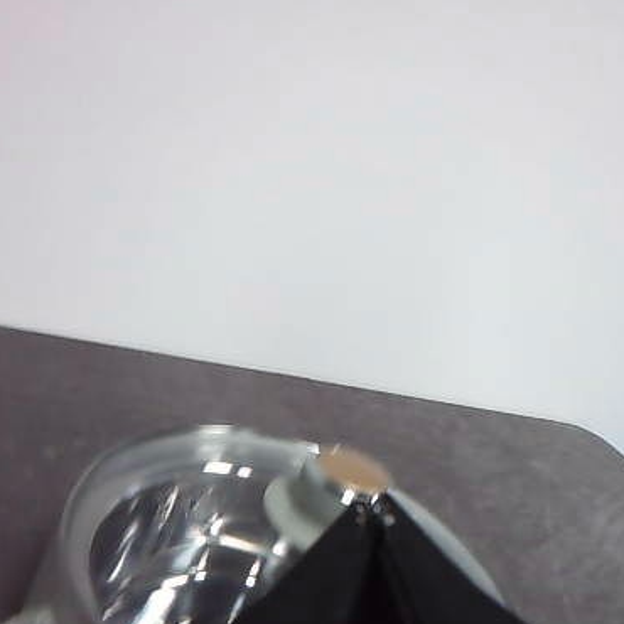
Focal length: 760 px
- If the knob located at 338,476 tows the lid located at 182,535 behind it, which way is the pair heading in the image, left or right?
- Right.
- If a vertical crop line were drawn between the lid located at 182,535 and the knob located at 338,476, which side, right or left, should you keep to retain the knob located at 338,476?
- Right.
